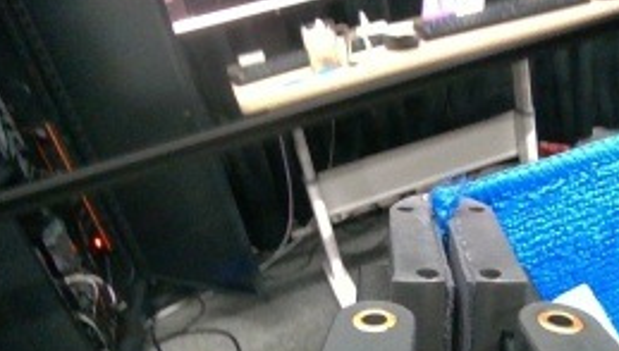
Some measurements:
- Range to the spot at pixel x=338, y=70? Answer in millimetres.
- Roughly 1167 mm.
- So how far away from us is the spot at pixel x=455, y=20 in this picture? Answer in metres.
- Roughly 1.296 m.
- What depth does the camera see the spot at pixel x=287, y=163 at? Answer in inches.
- Roughly 75.6 in.
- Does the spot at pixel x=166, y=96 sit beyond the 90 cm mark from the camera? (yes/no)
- Yes.
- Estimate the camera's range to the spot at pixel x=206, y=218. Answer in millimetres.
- Roughly 1532 mm.
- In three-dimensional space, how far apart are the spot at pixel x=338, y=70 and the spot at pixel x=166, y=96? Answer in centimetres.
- Roughly 48.3 cm.
